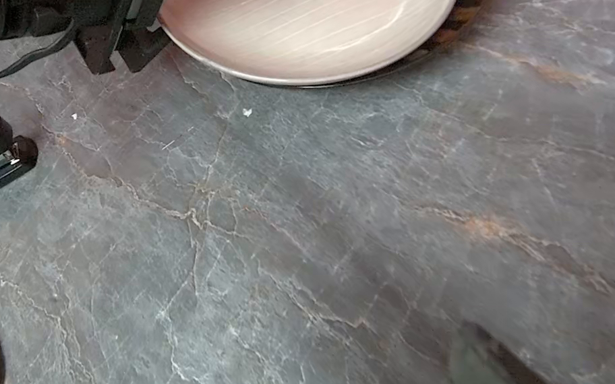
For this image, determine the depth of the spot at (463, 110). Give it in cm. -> 27.7 cm
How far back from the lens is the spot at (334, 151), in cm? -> 27.5 cm
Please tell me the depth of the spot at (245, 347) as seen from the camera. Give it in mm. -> 234 mm
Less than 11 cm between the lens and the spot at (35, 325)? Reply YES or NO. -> NO
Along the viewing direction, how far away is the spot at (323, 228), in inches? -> 10.1 in
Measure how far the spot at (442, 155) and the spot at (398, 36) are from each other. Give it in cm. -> 7.3 cm
